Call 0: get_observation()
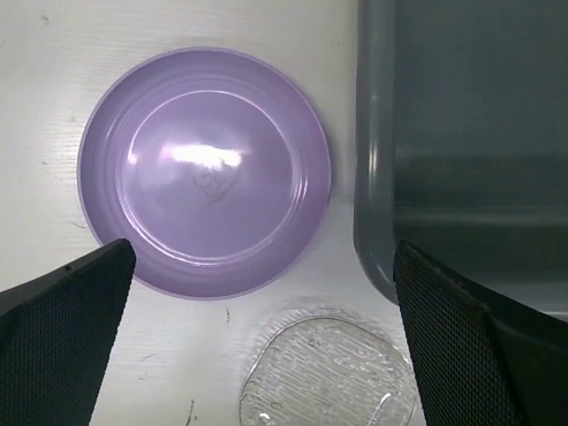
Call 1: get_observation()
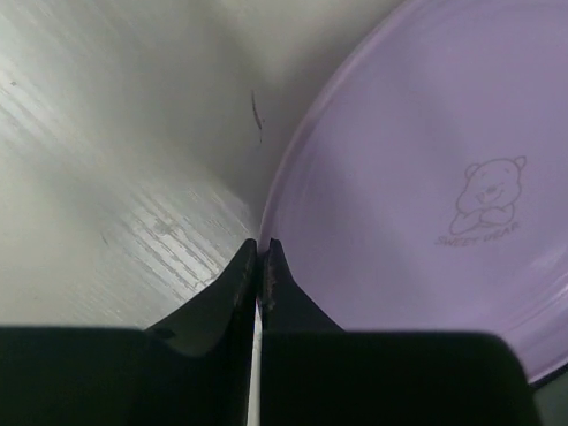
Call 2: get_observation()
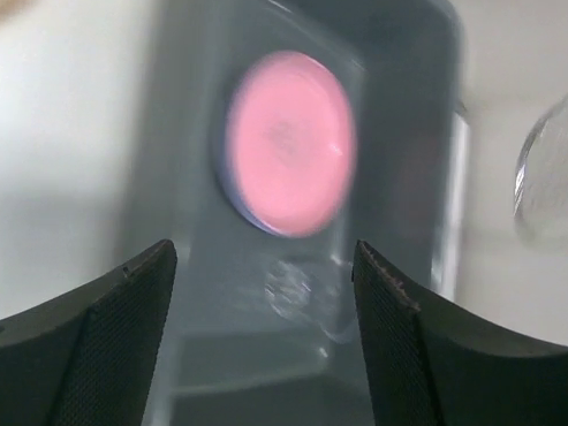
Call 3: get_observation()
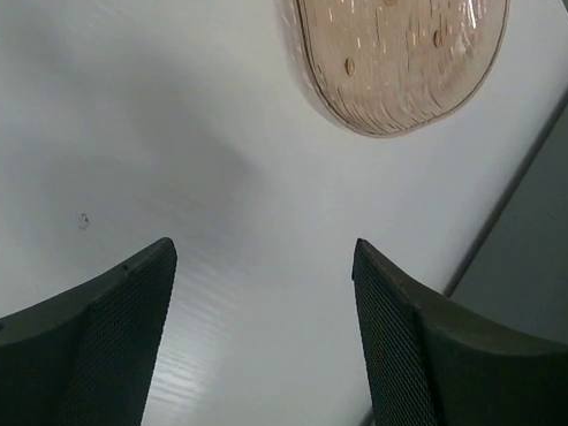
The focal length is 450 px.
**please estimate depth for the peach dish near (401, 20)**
24.6 centimetres

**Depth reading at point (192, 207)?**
22.0 centimetres

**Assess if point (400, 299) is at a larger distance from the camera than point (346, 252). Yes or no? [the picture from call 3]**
No

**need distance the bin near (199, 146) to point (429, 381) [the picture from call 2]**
25.6 centimetres

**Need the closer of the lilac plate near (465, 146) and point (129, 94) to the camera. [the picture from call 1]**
Point (129, 94)

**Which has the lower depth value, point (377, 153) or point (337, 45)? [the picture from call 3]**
Point (337, 45)

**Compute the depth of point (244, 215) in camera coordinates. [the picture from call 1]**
16.0 centimetres

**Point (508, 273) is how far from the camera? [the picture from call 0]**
26.2 centimetres

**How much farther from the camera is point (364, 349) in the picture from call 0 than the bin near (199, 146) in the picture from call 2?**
9.4 centimetres

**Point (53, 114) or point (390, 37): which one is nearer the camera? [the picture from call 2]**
Point (53, 114)

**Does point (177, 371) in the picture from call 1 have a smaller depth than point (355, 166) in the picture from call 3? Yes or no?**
Yes

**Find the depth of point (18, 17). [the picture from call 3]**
16.2 centimetres

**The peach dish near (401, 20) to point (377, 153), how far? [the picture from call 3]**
7.6 centimetres

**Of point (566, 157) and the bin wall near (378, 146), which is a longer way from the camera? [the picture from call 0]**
Point (566, 157)

